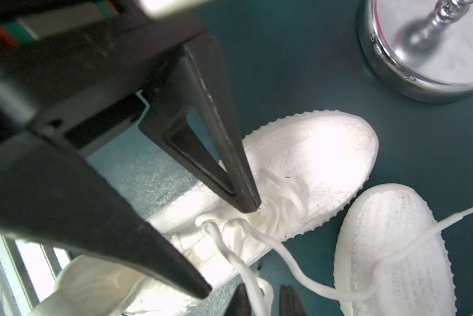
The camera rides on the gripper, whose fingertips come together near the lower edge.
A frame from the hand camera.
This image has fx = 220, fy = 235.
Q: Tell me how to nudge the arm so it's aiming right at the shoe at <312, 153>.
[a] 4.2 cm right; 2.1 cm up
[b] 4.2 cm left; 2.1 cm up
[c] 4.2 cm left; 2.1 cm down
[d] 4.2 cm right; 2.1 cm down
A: a
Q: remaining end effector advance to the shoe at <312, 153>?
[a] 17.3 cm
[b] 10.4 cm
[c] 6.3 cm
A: b
